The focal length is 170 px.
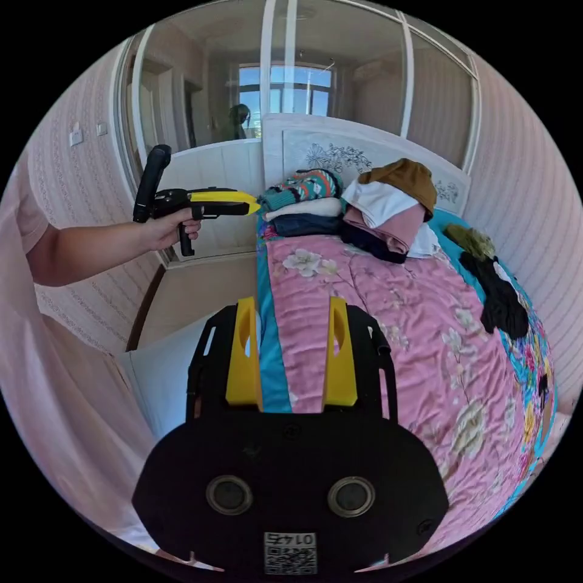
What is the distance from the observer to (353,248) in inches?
23.42

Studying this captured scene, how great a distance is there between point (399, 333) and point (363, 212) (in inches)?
14.39

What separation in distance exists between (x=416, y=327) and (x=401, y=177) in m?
0.472

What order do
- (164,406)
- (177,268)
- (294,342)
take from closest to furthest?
1. (164,406)
2. (294,342)
3. (177,268)

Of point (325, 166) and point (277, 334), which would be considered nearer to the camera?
point (277, 334)

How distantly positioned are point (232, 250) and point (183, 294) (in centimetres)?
56.7

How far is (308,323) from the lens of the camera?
0.404 metres

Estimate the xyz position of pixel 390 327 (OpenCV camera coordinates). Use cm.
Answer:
(24.9, 7.5, 38.9)

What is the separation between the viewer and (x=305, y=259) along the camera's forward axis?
54.0 centimetres

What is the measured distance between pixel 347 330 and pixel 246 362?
54 millimetres

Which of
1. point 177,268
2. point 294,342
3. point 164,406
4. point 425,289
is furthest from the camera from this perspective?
point 177,268

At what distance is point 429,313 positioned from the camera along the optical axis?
0.420m

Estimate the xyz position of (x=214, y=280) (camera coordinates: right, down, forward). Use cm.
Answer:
(-65.1, -13.9, 134.1)

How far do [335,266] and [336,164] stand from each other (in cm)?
76.5

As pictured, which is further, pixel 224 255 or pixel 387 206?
pixel 224 255

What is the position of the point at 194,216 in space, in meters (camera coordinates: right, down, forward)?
(-0.153, -0.127, 0.227)

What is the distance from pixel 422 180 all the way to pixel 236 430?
2.287 ft

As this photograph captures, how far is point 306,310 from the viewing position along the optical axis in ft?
1.406

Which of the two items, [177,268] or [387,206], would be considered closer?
[387,206]

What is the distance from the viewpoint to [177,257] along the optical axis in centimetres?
139.6

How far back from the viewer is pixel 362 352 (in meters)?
0.076

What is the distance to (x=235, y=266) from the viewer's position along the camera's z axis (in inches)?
56.23

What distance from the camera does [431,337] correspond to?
374 mm
